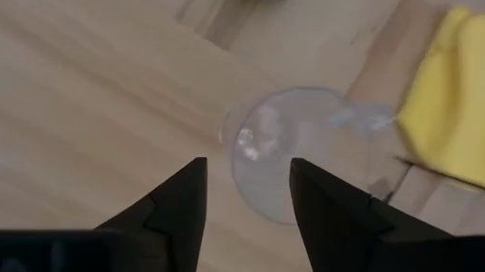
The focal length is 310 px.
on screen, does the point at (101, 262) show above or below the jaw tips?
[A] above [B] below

B

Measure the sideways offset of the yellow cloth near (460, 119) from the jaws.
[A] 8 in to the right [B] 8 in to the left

A

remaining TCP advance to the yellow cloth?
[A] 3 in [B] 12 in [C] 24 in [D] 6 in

D

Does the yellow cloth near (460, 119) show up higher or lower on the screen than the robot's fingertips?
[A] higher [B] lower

A

